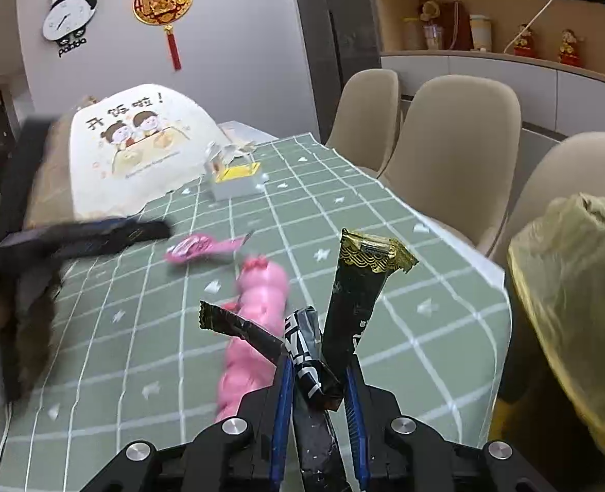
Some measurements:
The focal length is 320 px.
[request] What's the z-distance of the point at (563, 368) from the camera?
1: 14.9 centimetres
2: 25.4 centimetres
[reply] 1
[request] The point at (271, 114) is how far from the camera?
1: 117.9 centimetres
2: 202.3 centimetres
3: 40.0 centimetres
4: 68.7 centimetres
[reply] 2
[request] Find the distance between the point at (196, 350) and the camera.
1: 20.8 centimetres
2: 4.8 centimetres
3: 10.0 centimetres
4: 2.3 centimetres
[reply] 1
[request] Depth estimate for the point at (277, 27), please.
1: 173.0 centimetres
2: 328.7 centimetres
3: 91.0 centimetres
[reply] 1
[request] Tell me how far it is between the point at (66, 350) and the point at (271, 114).
1: 116.6 centimetres
2: 204.6 centimetres
[reply] 2
